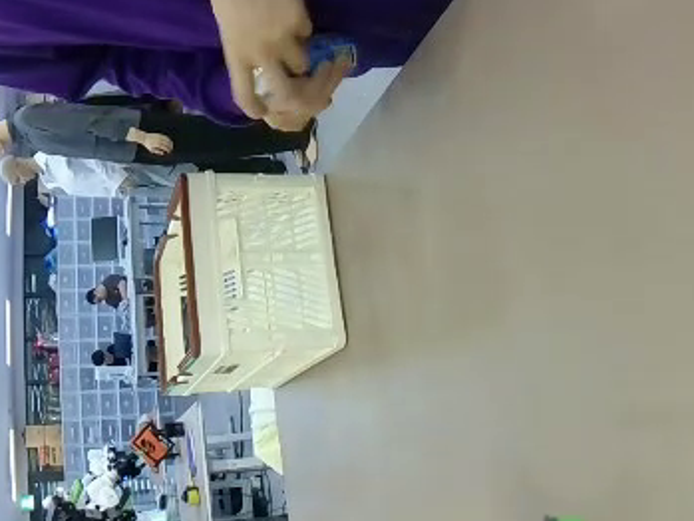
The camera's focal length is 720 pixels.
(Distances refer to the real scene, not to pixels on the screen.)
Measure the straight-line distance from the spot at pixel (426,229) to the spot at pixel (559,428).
27.3 cm
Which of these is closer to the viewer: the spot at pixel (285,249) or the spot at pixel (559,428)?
The spot at pixel (559,428)
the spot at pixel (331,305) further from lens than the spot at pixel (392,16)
Yes
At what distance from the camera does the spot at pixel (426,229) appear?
71.5 cm
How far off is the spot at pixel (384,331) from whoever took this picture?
80.8 cm
